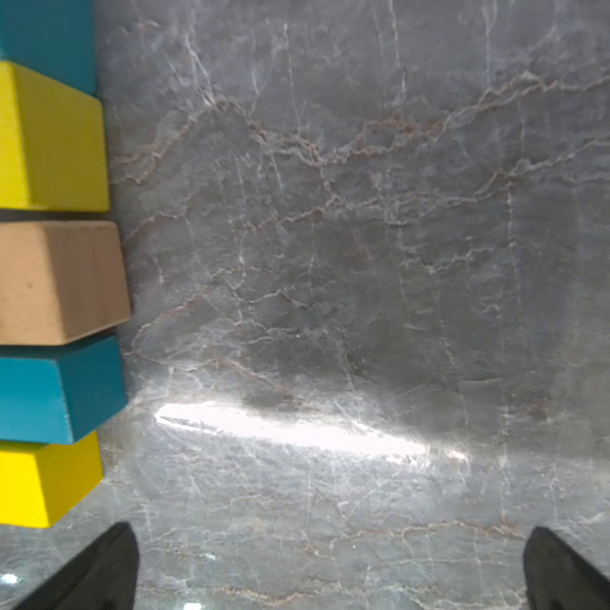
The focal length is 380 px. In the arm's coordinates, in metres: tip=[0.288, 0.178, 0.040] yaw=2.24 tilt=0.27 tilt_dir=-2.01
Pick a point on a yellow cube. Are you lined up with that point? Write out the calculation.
Yellow cube: at (29, 481)
Where the gripper would land: (340, 468)
Error right in the image ≈ -0.094 m
Error up in the image ≈ 0.003 m
Image right, in the arm's axes = (cos(yaw), sin(yaw)) = (cos(2.24), sin(2.24)) = (-0.620, 0.784)
Image up, in the arm's axes = (-sin(yaw), cos(yaw)) = (-0.784, -0.620)
Move = error right * image right + error up * image up = -0.094 * (-0.620, 0.784) + 0.003 * (-0.784, -0.620) = (0.056, -0.076) m
Target = tip + move = (0.288, 0.178) + (0.056, -0.076) = (0.344, 0.102) m
Distance to move = sqrt(0.056^2 + (-0.076)^2) = 0.094 m
Lined up (within 0.02 m)? 0.094 >= 0.02, so no
